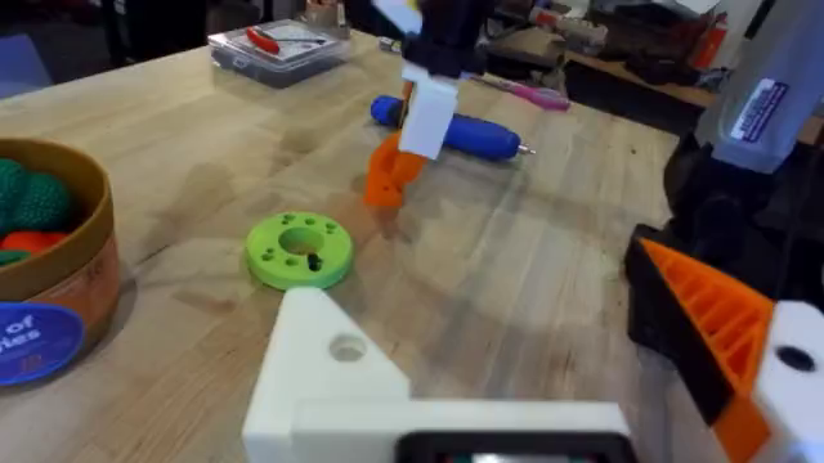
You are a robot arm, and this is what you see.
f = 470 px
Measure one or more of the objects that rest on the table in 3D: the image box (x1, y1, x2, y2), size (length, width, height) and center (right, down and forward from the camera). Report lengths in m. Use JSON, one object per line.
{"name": "green round disc", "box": [246, 212, 353, 289], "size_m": [0.086, 0.082, 0.025], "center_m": [-0.095, 0.018, 0.396]}

